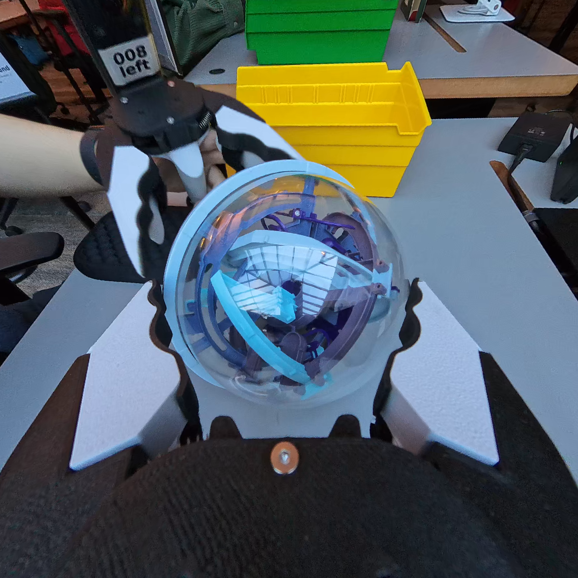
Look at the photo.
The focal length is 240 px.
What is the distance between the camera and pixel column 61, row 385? about 6.9 cm
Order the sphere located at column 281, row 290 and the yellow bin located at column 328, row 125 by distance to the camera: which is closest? the sphere
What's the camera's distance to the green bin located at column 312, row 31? about 46.8 cm
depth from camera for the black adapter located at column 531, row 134 about 37.6 cm
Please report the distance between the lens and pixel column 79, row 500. about 4.8 cm
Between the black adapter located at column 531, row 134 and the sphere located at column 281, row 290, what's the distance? about 51.4 cm
